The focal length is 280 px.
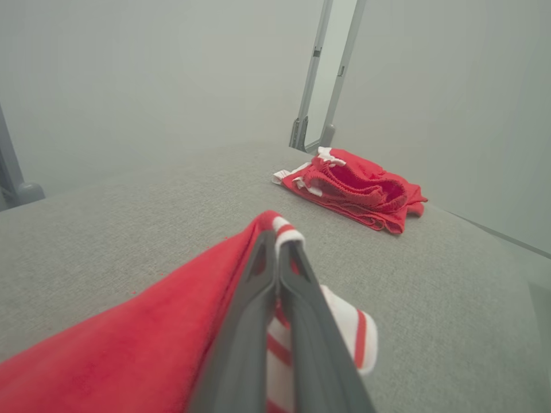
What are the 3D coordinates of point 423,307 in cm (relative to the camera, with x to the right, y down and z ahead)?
(13.0, 8.9, 23.8)

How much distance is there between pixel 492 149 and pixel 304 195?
88.8 centimetres

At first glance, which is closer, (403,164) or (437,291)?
(437,291)

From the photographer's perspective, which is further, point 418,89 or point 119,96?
point 418,89

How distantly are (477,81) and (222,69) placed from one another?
2.546 feet

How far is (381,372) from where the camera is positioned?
0.180 metres

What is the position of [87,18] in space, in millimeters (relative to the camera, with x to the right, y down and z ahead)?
(-319, -320, 481)

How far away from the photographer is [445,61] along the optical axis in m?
0.888

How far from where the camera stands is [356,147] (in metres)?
1.116

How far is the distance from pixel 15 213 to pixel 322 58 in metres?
1.137

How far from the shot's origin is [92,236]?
24.1 cm

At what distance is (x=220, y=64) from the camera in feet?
2.506

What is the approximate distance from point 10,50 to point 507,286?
2.420 ft

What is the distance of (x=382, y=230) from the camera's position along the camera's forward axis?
325mm

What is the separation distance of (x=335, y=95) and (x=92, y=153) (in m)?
0.857

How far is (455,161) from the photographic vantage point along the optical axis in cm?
96.7

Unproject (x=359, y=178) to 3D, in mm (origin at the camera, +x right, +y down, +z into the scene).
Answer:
(101, -34, 341)

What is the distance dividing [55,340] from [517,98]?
1.160 meters

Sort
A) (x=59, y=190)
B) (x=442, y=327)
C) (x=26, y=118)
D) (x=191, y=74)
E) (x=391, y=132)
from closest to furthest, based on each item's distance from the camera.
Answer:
(x=442, y=327) < (x=26, y=118) < (x=59, y=190) < (x=191, y=74) < (x=391, y=132)

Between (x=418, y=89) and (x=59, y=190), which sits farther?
(x=418, y=89)

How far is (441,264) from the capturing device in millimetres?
296

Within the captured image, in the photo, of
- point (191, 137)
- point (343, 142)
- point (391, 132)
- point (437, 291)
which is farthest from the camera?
point (343, 142)

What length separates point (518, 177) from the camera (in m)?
0.883
